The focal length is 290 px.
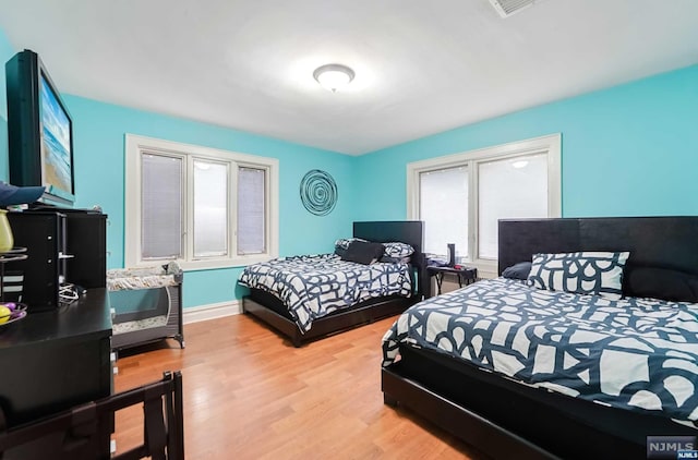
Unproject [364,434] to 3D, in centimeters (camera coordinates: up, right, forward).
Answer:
(-118, 9, 166)

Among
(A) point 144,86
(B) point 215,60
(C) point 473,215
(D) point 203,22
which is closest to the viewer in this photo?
(D) point 203,22

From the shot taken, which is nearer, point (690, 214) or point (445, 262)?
point (690, 214)

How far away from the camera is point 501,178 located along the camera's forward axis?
3.50 meters

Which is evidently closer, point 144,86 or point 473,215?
point 144,86

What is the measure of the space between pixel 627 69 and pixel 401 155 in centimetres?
260

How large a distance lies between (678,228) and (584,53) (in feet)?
5.15

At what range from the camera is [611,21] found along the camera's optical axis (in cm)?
180

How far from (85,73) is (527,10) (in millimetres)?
3346

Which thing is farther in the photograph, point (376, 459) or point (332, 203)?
point (332, 203)

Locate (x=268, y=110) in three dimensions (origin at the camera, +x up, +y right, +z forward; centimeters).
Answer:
(132, -89, 319)

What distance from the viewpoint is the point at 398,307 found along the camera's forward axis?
3.81m

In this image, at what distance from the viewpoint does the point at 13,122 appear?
3.94 ft

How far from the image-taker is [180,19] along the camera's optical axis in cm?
179

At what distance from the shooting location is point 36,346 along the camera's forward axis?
76 cm

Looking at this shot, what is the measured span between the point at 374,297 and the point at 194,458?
228 cm

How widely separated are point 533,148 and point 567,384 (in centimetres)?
267

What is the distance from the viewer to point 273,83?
2582 millimetres

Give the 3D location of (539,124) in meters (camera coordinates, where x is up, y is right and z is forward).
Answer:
(1.13, 2.05, 3.10)

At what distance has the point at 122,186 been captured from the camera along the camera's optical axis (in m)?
3.09

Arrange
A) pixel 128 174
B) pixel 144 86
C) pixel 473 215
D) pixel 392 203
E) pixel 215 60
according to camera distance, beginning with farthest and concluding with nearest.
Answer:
1. pixel 392 203
2. pixel 473 215
3. pixel 128 174
4. pixel 144 86
5. pixel 215 60

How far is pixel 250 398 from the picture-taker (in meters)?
2.00

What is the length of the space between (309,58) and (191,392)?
2619 millimetres
